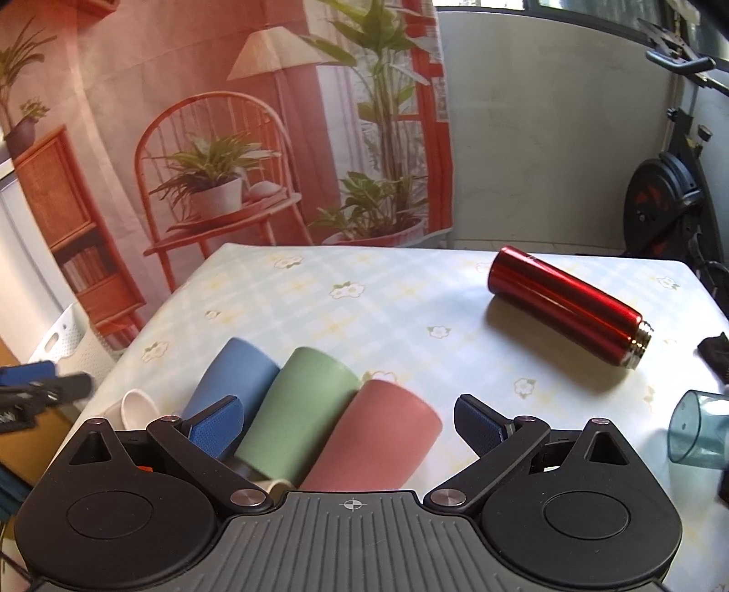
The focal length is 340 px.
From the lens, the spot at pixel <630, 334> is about 24.1cm away.
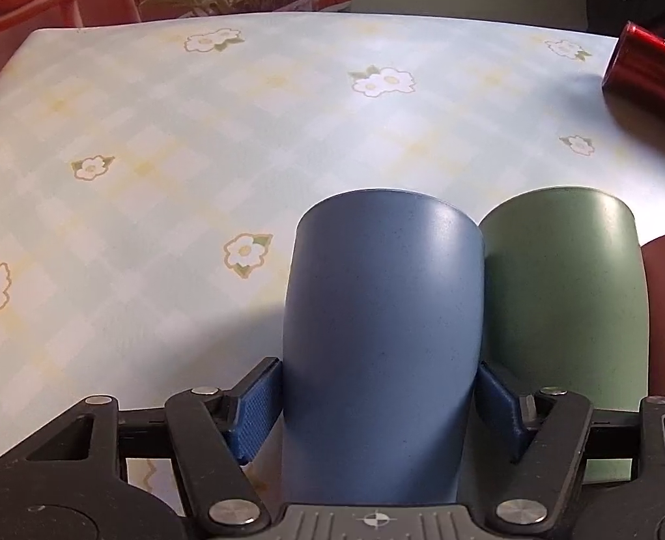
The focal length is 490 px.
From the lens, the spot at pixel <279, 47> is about 32.5cm away.
